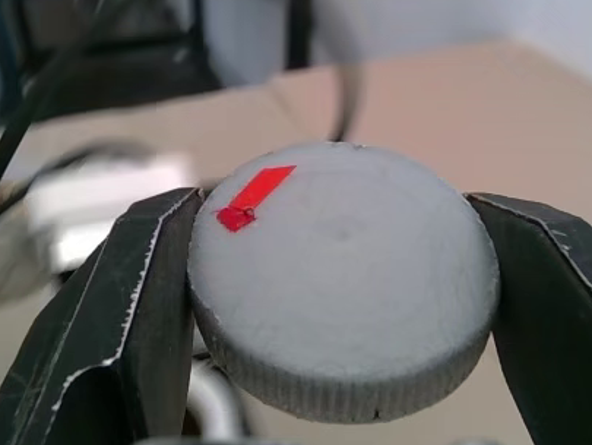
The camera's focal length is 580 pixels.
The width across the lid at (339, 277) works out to 4.5 cm.
